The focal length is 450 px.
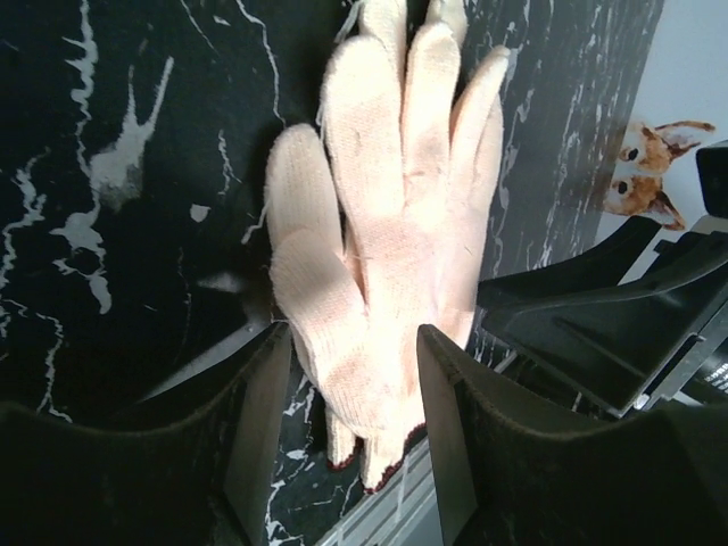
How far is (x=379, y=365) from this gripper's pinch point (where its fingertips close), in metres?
0.054

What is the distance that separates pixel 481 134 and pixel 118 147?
6.42 inches

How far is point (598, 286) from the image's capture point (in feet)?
0.863

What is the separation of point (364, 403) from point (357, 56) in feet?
0.442

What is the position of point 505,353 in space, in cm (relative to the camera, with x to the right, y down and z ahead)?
(14.7, 7.4, 43.6)

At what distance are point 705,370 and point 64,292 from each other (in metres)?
0.285

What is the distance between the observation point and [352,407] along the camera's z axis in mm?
189

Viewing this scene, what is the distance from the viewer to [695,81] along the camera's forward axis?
57.5 centimetres

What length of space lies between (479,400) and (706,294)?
188 mm

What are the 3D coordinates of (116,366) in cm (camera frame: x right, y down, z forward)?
(-6.5, 2.4, 12.0)

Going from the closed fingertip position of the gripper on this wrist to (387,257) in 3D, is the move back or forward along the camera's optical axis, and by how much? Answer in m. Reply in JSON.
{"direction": "forward", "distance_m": 0.032}

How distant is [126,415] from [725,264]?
0.811ft

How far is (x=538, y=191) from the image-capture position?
0.362 m

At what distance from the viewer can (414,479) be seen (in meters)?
0.342

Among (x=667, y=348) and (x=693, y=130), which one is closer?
(x=667, y=348)

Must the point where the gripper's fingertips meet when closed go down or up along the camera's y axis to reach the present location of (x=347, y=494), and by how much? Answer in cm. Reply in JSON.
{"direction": "down", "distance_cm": 10.7}

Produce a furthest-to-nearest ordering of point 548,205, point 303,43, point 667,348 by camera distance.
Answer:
point 548,205 > point 667,348 > point 303,43

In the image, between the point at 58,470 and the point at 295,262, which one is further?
the point at 295,262

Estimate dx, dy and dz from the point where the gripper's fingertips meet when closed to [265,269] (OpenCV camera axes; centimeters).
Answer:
(-3.0, -2.1, 0.3)

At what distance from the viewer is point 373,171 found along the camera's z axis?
0.543 ft

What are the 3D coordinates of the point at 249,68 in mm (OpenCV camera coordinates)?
(-30, -58, 124)

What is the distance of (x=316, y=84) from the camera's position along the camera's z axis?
0.145 meters

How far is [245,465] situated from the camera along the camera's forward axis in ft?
0.295

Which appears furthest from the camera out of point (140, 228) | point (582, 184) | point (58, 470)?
point (582, 184)

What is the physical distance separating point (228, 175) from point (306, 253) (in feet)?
0.118

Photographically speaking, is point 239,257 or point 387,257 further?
point 387,257

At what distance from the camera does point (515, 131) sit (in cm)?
28.6
